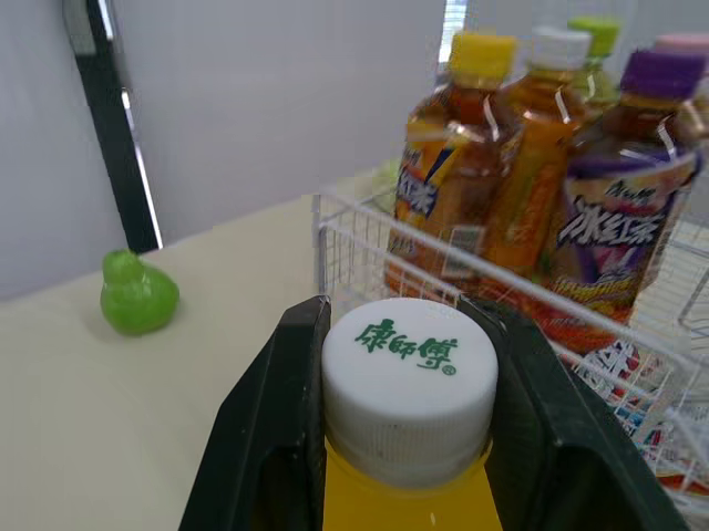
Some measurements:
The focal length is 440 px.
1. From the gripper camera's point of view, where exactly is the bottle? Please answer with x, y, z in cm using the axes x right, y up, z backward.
(12.4, 4.7, -19.5)
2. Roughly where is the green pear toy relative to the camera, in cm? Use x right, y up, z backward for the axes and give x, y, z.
(-21.6, -3.1, -42.9)
